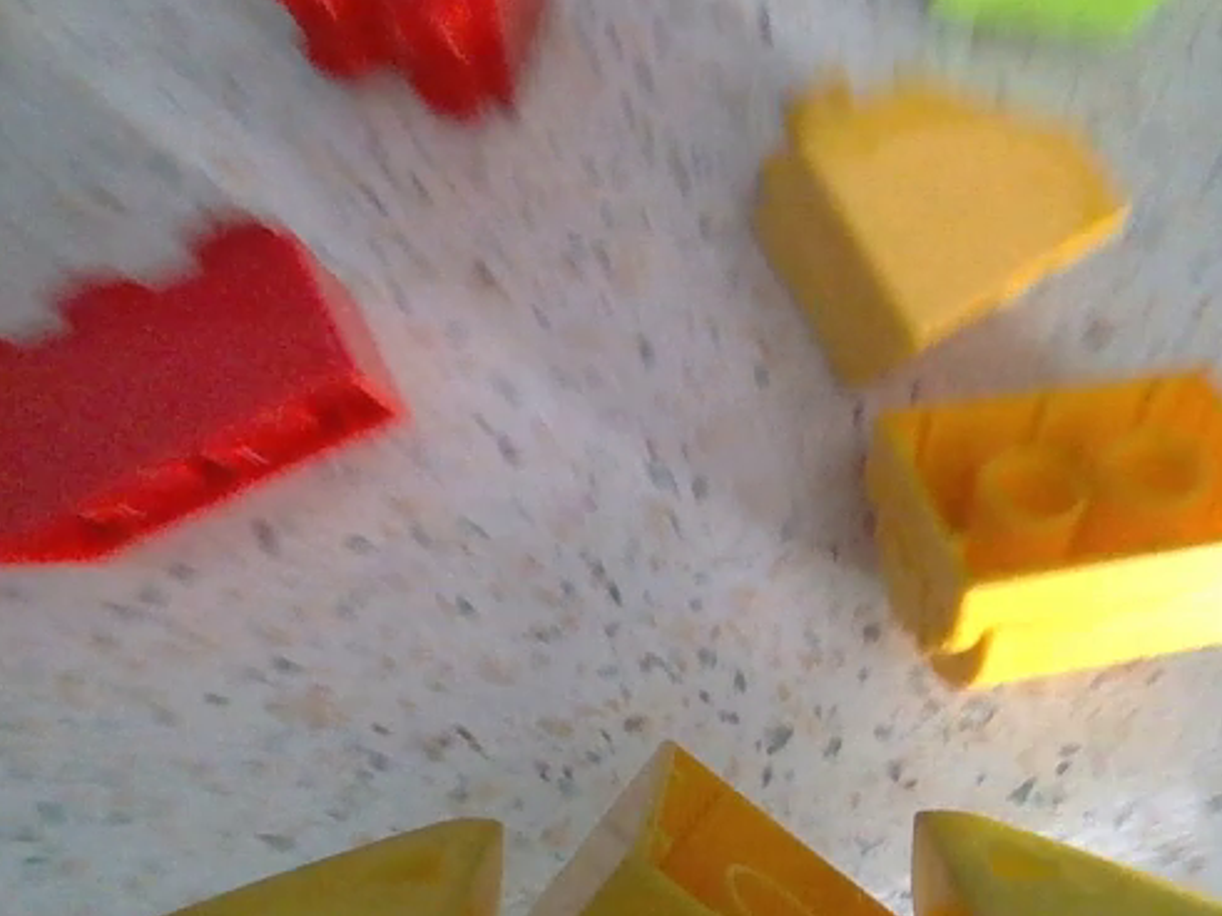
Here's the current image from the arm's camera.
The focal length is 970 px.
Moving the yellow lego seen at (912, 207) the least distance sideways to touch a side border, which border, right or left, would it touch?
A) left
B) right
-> B
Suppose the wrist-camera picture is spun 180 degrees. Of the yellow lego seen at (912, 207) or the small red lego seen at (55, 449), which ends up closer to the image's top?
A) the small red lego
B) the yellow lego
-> A
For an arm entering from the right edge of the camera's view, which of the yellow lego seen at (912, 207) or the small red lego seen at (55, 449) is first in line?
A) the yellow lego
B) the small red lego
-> A
